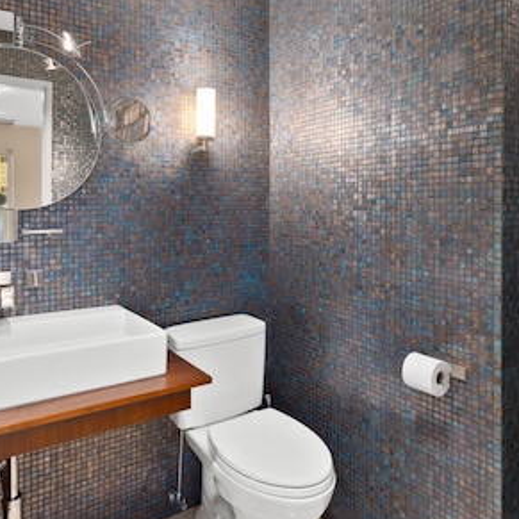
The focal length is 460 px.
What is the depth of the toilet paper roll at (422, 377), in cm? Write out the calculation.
Edges: (401, 366), (451, 382)
True span ≈ 17.3 cm
Span in the image = √((451 - 401)² + (382 - 366)²) = 52 px
Distance from the camera = focal length · true span / span in the image = 460 · 17.3 / 52 = 153.0 cm
